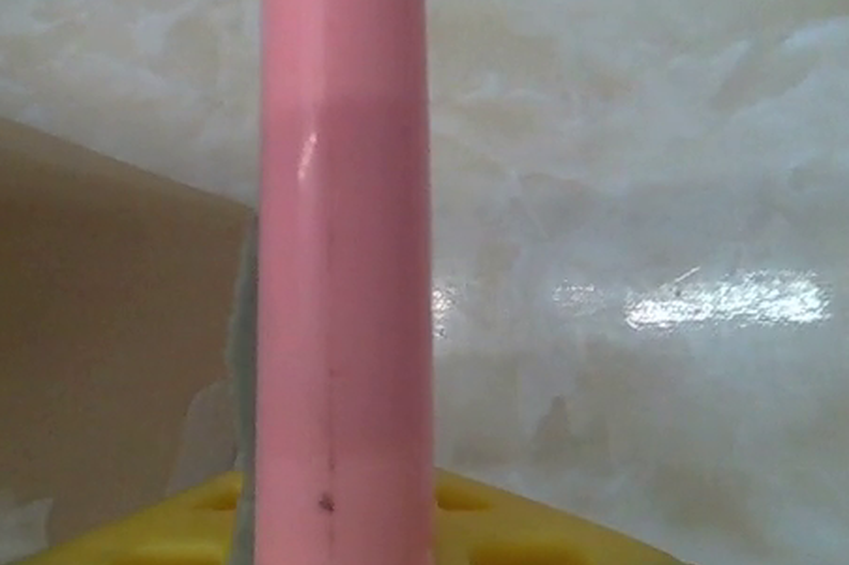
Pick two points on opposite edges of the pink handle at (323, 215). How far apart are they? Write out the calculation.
Real size ≈ 1.2 cm
Edge pixels: (262, 215), (429, 215)
Size in pixels = 429 - 262 = 167 px
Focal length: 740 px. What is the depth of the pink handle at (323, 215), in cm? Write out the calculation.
Depth = focal length × real size / size in pixels = 740 × 1.2 / 167 = 5.3 cm
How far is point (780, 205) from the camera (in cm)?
20.0
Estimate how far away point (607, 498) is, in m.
0.203
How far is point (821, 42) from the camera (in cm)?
20.1
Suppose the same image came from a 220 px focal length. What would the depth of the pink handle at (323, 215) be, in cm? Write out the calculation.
Depth = focal length × real size / size in pixels = 220 × 1.2 / 167 = 1.6 cm
